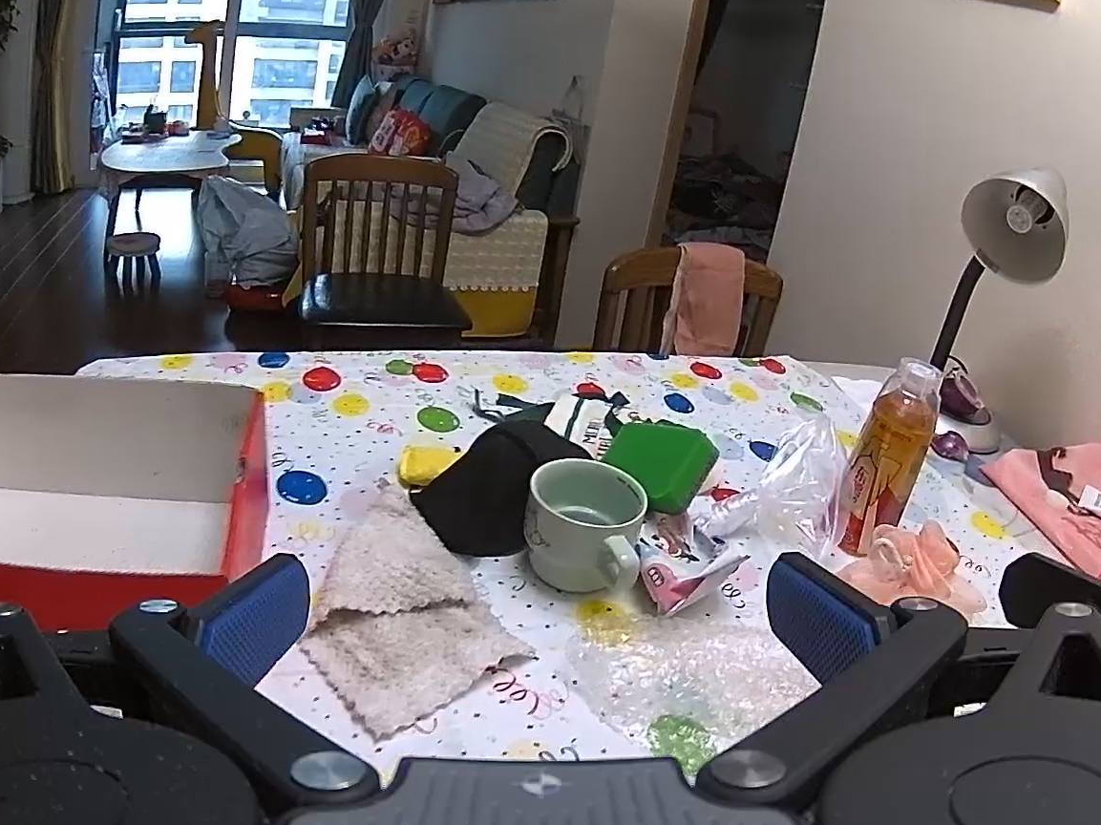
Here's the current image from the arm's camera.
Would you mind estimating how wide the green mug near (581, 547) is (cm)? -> 7.9 centimeters
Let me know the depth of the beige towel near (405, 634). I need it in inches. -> 17.5 inches
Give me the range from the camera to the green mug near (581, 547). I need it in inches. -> 19.1 inches
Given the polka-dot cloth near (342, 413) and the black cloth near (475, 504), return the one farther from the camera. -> the polka-dot cloth
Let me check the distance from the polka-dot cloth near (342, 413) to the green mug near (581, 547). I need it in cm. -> 31.9 centimeters
